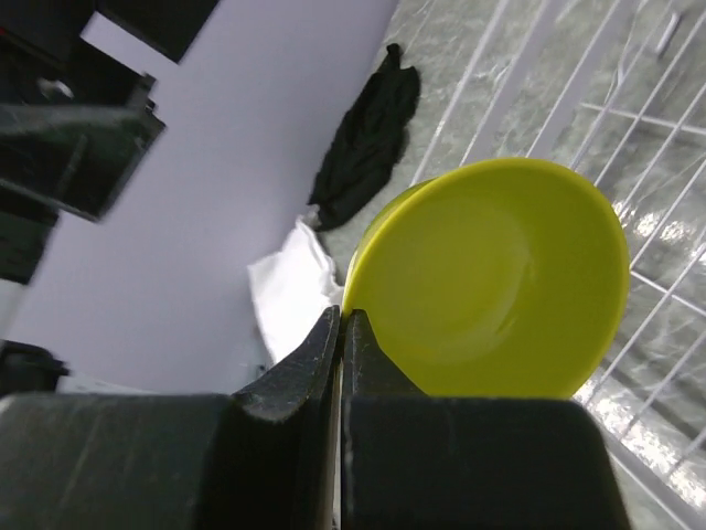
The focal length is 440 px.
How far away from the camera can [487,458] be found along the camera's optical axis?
1.23 inches

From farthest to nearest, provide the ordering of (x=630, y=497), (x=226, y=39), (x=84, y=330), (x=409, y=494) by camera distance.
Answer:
(x=84, y=330) → (x=226, y=39) → (x=630, y=497) → (x=409, y=494)

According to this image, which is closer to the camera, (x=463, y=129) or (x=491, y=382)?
(x=491, y=382)

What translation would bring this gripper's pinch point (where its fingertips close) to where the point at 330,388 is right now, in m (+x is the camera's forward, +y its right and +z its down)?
(-0.067, -0.001, 0.005)

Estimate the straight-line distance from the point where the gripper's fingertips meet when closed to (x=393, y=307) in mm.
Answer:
41

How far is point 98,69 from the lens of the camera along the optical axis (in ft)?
0.871

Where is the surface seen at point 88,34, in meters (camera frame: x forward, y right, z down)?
(0.605, -0.384, -0.321)

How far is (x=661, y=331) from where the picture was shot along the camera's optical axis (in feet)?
0.901

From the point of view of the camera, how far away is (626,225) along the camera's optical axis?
1.012 feet

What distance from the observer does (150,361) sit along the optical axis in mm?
886

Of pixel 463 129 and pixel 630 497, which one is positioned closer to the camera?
pixel 630 497

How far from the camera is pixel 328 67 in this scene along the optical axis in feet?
2.427

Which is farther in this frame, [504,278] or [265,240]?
[265,240]

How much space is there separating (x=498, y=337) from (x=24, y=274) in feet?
1.202

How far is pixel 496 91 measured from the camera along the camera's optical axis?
45.0cm

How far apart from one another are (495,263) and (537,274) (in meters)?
0.018

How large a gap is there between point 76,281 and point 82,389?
0.306 metres

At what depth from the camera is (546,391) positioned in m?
0.169

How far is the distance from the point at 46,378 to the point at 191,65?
48.1 centimetres

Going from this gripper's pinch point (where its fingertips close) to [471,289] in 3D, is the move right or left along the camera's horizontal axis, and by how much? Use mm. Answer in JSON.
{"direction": "right", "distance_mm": 54}

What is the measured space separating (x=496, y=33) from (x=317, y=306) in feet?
1.319

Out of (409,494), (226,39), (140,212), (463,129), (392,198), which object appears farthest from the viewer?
(140,212)

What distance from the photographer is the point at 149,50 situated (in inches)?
25.13

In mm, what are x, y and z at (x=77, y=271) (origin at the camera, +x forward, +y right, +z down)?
(750, -495, 15)

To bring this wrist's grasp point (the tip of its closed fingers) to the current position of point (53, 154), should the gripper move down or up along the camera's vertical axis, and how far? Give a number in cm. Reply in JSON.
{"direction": "up", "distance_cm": 7.1}

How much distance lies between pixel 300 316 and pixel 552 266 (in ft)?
1.744

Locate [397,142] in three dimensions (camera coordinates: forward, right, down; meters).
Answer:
(0.576, 0.048, -0.159)
